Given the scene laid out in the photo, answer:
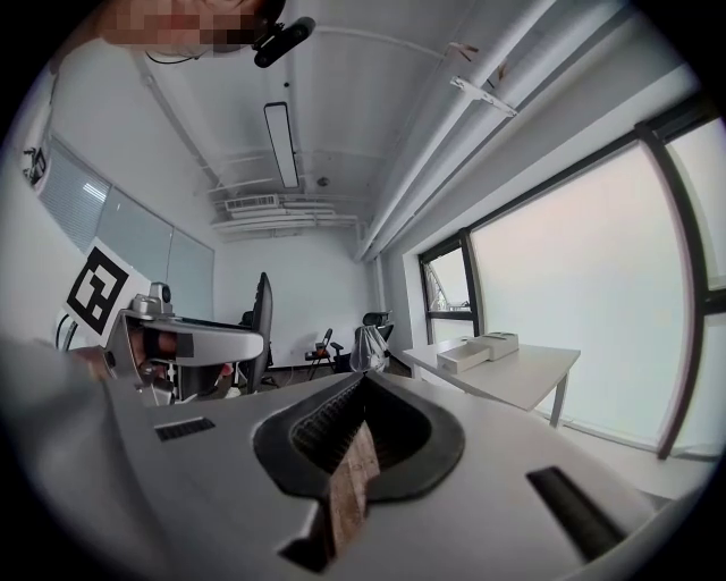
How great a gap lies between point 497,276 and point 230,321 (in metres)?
3.978

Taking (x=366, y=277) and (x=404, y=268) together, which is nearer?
(x=404, y=268)

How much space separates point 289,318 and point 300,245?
54.72 inches

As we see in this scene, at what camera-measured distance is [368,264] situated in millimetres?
3372

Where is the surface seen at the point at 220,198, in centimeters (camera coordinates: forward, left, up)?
(239.5, 266.3, 165.3)

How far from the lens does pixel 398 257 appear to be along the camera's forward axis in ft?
8.261

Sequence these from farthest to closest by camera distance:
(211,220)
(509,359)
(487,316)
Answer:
(211,220), (487,316), (509,359)

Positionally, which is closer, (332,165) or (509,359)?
(509,359)

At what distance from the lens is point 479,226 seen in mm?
1392

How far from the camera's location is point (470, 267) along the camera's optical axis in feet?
4.954

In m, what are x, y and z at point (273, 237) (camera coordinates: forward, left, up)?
(3.062, 1.781, 0.975)

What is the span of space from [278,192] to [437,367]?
3420 mm

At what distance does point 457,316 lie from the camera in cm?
174.2

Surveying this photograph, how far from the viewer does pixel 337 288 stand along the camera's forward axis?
3.189 m

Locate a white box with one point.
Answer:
[475, 351]

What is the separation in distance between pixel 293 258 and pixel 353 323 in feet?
5.550

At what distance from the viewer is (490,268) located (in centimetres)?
137.7

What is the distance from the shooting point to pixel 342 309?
315.6cm
